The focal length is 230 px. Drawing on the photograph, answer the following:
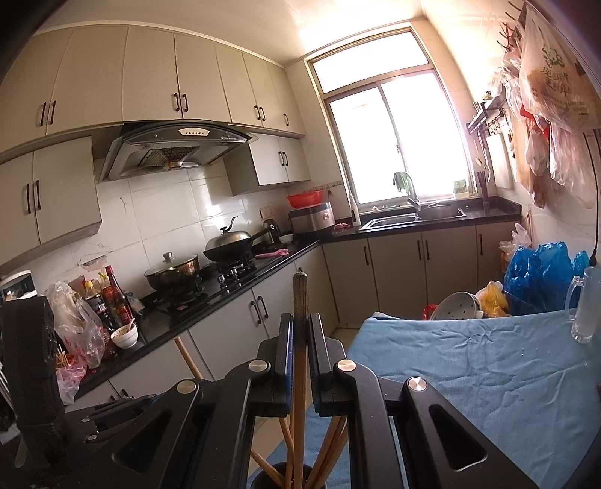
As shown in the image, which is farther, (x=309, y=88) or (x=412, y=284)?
(x=309, y=88)

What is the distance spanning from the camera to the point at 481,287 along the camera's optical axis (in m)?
1.121

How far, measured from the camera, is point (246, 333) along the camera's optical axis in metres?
1.049

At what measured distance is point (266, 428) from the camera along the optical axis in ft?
3.302

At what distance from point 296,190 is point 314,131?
0.626 metres

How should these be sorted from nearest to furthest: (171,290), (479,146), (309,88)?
(171,290), (479,146), (309,88)

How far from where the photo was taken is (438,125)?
1416 mm

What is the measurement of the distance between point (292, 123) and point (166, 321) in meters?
1.852

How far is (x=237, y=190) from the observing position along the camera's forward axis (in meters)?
1.690

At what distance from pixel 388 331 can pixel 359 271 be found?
1096 mm

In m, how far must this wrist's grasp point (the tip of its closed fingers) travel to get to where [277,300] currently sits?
1.145

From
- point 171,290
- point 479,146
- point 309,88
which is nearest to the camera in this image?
point 171,290

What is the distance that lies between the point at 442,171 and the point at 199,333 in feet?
6.698

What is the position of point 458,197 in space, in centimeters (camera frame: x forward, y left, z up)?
(149.5, -132.0, 50.7)

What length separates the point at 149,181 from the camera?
116.5 cm

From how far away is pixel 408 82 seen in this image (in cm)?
139.5

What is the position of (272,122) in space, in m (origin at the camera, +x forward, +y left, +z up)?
(1.594, 0.187, 1.085)

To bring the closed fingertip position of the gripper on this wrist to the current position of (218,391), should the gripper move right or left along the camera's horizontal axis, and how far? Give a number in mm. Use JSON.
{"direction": "left", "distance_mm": 28}

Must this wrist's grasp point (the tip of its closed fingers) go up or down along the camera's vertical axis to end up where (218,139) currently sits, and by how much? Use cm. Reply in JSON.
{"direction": "up", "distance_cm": 68.9}

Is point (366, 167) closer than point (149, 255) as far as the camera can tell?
No

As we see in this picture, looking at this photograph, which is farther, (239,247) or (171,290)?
(239,247)

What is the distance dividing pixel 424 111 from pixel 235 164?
1649 mm

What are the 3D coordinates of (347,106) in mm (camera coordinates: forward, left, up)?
(1804, -485, 1448)

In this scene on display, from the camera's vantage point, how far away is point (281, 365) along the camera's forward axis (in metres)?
0.078

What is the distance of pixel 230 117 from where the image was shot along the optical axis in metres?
1.235

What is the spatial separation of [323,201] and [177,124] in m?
1.502

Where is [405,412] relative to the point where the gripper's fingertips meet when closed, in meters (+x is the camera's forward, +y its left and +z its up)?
(-0.072, -0.034, -0.014)
